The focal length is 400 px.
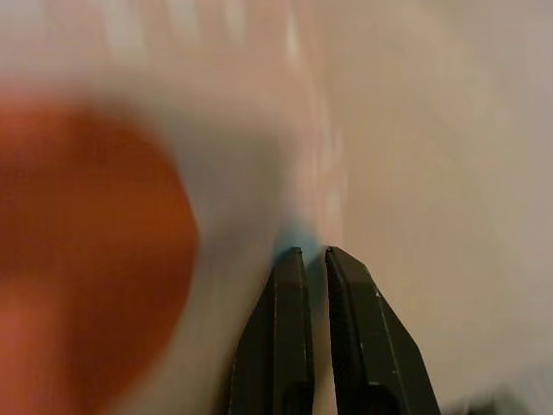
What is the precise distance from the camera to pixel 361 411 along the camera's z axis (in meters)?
0.065

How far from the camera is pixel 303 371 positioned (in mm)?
69

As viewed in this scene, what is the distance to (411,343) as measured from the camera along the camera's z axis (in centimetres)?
8.6

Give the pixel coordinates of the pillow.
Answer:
(113, 227)

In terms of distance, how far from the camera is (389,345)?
0.238ft

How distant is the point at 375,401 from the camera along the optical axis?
6.4 cm

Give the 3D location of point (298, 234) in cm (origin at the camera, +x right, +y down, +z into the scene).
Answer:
(0.6, 0.7, 10.8)

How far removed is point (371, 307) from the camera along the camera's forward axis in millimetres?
78

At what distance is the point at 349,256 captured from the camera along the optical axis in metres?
0.095

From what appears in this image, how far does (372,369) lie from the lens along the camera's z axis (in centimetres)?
6.4
